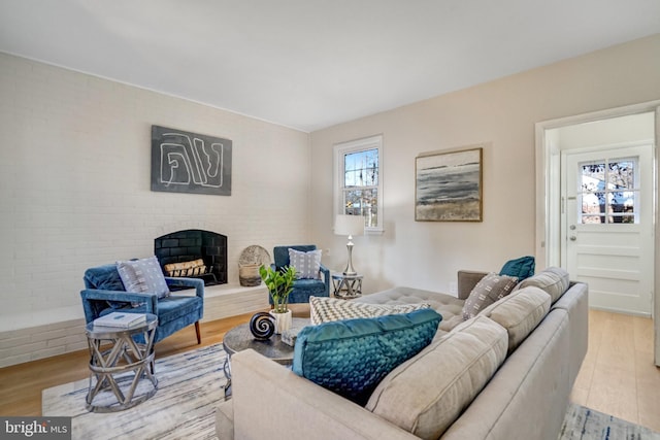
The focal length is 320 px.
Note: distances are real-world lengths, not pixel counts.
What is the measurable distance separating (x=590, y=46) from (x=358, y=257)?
3.25 m

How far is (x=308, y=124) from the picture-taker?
4.83 m

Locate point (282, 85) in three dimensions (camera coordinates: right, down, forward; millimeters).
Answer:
(-510, -1438, 3426)

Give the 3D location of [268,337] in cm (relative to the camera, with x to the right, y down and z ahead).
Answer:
(-39, 74, 202)

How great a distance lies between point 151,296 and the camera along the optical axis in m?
2.40

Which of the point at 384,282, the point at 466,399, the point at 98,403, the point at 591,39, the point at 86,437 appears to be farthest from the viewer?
the point at 384,282

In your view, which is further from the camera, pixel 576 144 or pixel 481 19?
pixel 576 144

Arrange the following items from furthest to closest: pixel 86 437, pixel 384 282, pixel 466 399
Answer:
pixel 384 282 > pixel 86 437 > pixel 466 399

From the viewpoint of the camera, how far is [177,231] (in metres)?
3.83

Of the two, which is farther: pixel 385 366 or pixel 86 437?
pixel 86 437

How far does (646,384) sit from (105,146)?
5002 millimetres

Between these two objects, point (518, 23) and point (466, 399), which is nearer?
point (466, 399)

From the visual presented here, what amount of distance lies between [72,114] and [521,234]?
449 centimetres

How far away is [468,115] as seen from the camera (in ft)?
11.4

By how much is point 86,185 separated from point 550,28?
4.25m

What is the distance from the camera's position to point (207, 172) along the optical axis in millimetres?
4012

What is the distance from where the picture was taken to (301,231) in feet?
16.9

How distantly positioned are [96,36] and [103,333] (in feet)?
7.43

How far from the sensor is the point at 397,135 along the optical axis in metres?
4.13

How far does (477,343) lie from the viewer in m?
0.99

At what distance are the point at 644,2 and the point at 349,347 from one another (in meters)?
2.96

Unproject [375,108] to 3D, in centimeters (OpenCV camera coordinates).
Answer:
(59, -144, 417)

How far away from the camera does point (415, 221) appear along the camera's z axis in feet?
13.0
